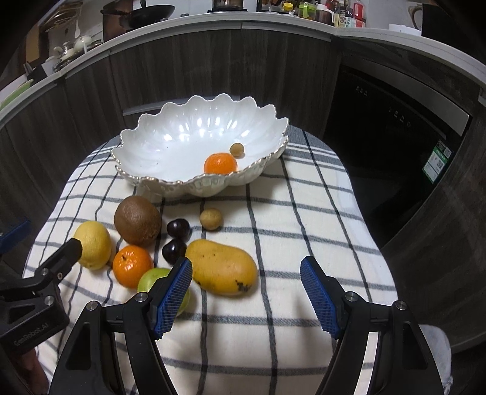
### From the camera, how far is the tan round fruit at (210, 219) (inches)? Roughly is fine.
8

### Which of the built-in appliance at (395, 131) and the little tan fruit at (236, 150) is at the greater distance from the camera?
built-in appliance

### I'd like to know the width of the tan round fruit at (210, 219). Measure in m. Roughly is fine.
0.03

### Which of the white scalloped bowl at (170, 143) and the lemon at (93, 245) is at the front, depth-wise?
lemon

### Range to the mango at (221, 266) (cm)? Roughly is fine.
16

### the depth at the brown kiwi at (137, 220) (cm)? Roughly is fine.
18

